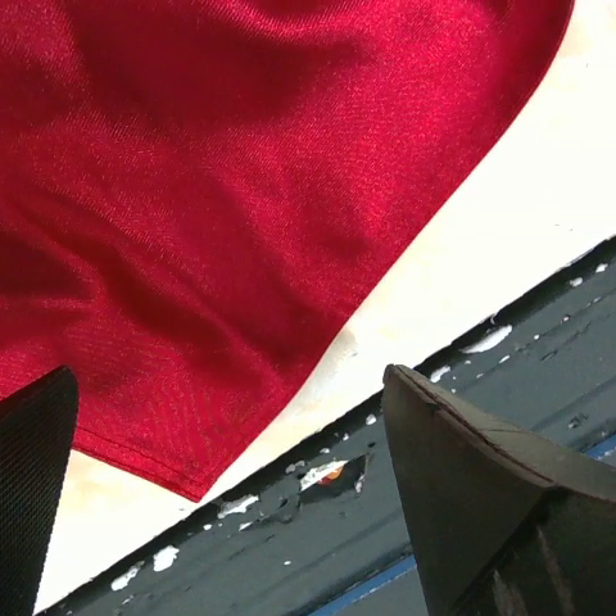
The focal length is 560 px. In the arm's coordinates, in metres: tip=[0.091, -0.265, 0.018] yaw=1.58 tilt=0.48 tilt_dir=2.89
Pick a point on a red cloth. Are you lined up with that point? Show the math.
Red cloth: pixel (117, 186)
Where the gripper would land: (226, 365)
Error right in the picture ≈ -0.027 m
Error up in the picture ≈ 0.051 m
Picture right, in the arm's axes = (cos(yaw), sin(yaw)) = (cos(1.58), sin(1.58)) = (-0.009, 1.000)
Picture up, in the arm's axes = (-sin(yaw), cos(yaw)) = (-1.000, -0.009)
Move = error right * picture right + error up * picture up = -0.027 * (-0.009, 1.000) + 0.051 * (-1.000, -0.009) = (-0.051, -0.027) m
Target = tip + move = (0.091, -0.265) + (-0.051, -0.027) = (0.040, -0.292) m
Length of the move = sqrt((-0.051)^2 + (-0.027)^2) = 0.058 m
Lined up (within 0.02 m)? 0.058 >= 0.02, so no
